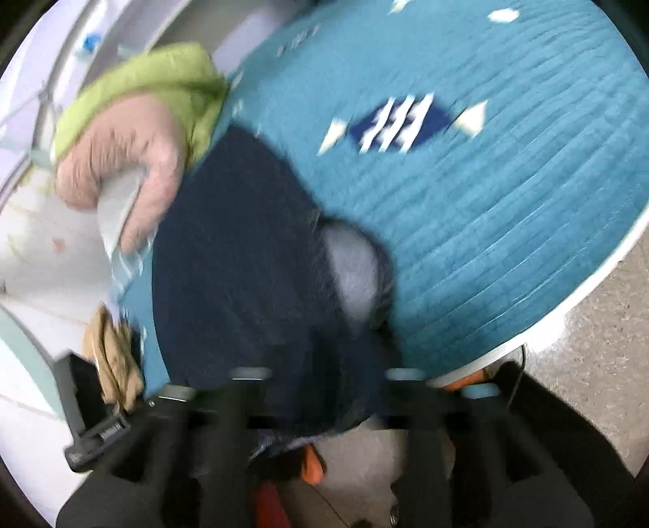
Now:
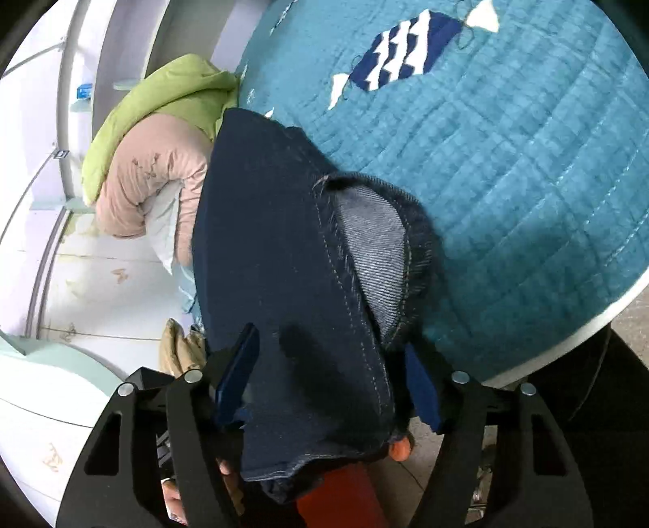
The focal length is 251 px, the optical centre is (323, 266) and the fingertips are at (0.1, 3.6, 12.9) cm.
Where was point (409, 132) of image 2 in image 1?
[387, 191]
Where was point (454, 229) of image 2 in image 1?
[407, 269]
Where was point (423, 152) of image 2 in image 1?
[395, 209]
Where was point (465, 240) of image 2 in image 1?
[413, 278]
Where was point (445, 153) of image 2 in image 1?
[412, 213]
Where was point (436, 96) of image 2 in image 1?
[415, 169]
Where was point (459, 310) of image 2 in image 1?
[400, 329]
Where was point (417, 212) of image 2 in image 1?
[382, 252]
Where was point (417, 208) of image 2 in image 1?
[382, 249]
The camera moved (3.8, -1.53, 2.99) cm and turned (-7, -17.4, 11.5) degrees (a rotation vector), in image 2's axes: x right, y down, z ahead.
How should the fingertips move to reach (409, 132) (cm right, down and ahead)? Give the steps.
In image 1: (387, 191)
Lens distortion: too large to triangulate
Depth by eye ≈ 13.6 cm
Right of the camera ≈ 5.4 cm
Down from the camera ≈ -8.5 cm
From the fingertips = (right, down, depth) - fingertips = (5.4, -8.5, 13.6) - (0.1, 3.6, 12.9) = (5.3, -12.1, 0.7) cm
Between the fingers? no
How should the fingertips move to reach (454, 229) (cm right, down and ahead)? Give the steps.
In image 1: (407, 269)
Lens distortion: too large to triangulate
Depth by eye ≈ 11.5 cm
Right of the camera ≈ 6.7 cm
Down from the camera ≈ -1.9 cm
From the fingertips = (right, down, depth) - fingertips = (6.7, -1.9, 11.5) - (0.1, 3.6, 12.9) = (6.6, -5.5, -1.4) cm
Between the fingers? no
